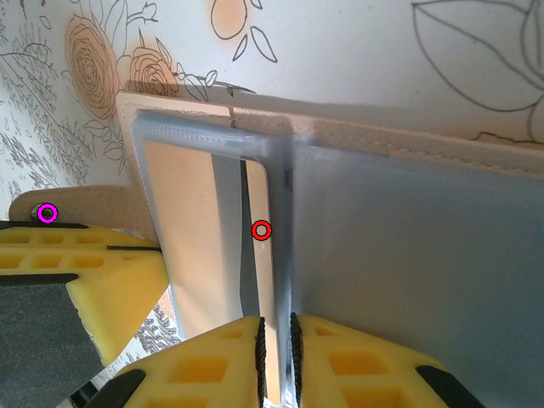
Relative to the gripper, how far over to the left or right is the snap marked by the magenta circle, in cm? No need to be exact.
10 centimetres to the left, roughly.
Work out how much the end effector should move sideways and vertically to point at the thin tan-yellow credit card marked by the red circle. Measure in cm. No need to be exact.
0 centimetres to the left and 3 centimetres up in the gripper's own frame.
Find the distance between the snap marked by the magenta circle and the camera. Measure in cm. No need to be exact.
About 14 centimetres from the camera.
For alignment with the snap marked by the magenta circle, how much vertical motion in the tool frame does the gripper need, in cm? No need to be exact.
1 centimetre up in the tool frame.
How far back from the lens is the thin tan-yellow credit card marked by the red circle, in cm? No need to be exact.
That's 9 centimetres.
